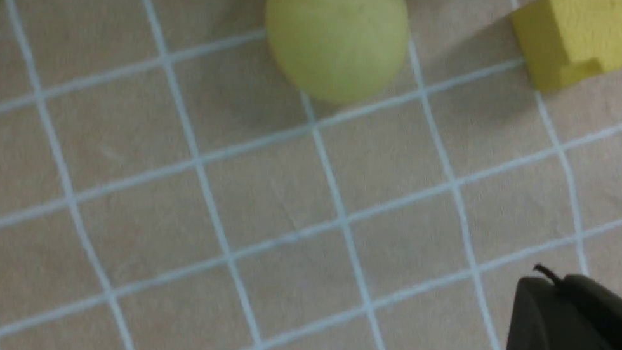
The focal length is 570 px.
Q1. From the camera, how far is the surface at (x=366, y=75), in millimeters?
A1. 208 mm

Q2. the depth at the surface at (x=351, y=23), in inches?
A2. 8 in

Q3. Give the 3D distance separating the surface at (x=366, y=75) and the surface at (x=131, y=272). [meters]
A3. 0.12 m

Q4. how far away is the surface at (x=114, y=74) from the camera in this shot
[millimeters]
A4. 225 mm

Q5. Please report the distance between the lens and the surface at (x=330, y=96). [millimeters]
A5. 216 mm

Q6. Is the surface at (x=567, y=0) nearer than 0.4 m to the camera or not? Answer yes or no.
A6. yes

